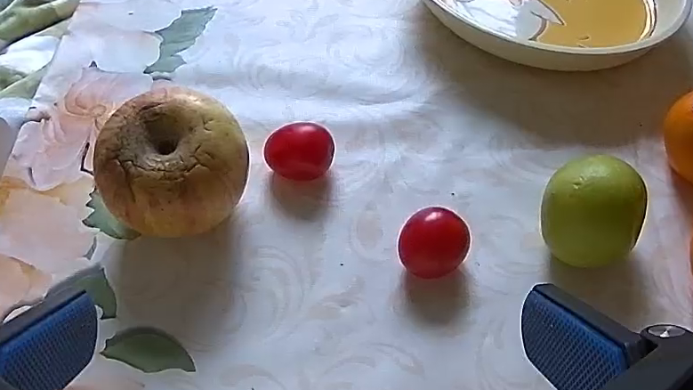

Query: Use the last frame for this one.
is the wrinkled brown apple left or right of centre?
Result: Left.
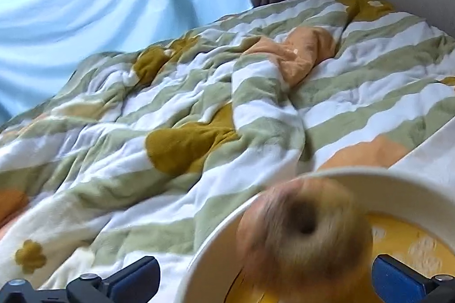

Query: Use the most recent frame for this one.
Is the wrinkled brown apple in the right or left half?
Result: Right.
